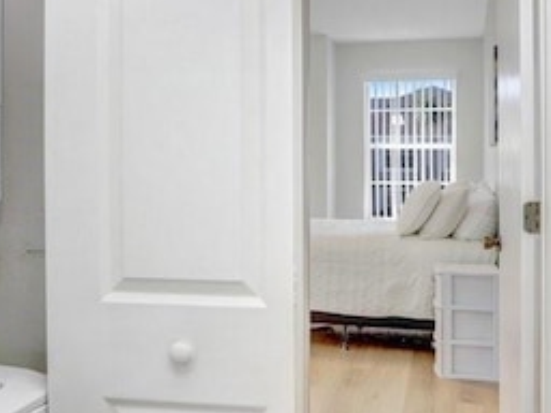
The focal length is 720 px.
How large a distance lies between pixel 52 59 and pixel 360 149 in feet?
23.6

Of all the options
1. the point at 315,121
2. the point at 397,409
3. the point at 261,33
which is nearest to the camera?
the point at 261,33

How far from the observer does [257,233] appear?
1395mm

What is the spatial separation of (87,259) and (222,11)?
556 mm

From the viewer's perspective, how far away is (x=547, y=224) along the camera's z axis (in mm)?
1910

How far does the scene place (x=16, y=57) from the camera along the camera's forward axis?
1.59 metres

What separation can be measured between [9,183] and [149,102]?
1.46 feet

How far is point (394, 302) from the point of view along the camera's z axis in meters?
4.48

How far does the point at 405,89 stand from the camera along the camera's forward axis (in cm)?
842

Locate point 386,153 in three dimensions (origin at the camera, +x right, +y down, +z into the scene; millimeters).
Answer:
(1280, -633, 8516)

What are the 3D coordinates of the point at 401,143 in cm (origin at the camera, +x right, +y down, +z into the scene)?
(145, -76, 850)

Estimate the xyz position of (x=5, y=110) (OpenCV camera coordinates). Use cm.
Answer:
(-62, -22, 160)

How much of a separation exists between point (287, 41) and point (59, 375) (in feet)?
2.64

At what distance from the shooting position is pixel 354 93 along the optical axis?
27.7 feet

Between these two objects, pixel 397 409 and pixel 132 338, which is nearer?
pixel 132 338

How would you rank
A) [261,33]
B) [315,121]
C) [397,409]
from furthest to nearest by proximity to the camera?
[315,121] → [397,409] → [261,33]

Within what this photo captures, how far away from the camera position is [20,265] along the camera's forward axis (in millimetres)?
1627

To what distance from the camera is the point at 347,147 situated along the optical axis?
8.47 meters

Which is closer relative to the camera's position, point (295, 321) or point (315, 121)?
point (295, 321)

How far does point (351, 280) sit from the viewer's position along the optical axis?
4.55 metres

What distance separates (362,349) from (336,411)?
3.69 ft

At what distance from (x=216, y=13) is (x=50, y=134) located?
409 millimetres

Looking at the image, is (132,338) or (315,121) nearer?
(132,338)
